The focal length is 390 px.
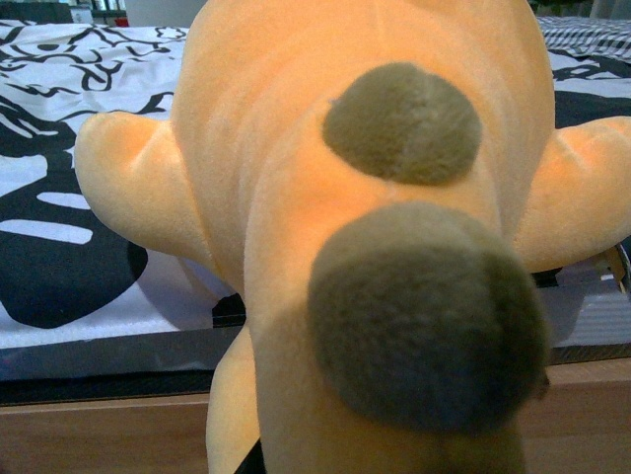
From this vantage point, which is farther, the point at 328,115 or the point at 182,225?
the point at 182,225

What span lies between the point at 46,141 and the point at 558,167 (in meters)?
0.303

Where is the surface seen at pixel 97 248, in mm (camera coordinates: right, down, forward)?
(-101, 3, 181)

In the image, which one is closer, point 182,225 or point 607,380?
point 182,225

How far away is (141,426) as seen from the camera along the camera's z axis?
0.227 m

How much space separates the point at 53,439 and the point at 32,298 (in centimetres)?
10.6

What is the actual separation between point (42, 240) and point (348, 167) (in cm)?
17.8

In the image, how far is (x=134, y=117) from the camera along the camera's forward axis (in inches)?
4.67

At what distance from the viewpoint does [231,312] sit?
19.1 cm

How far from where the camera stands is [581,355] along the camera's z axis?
0.246m

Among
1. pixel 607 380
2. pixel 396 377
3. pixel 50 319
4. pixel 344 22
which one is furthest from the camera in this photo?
pixel 607 380

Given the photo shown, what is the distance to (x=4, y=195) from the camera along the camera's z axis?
19.7 centimetres

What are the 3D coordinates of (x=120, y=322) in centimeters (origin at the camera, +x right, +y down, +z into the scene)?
(-9.0, 3.7, 17.9)

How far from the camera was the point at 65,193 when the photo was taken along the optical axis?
7.85 inches

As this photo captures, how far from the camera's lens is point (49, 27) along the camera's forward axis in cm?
80.3

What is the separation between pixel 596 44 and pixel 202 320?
80.2cm

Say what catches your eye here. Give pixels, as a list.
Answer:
- yellow-orange plush toy (297,197)

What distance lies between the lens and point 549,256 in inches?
4.54
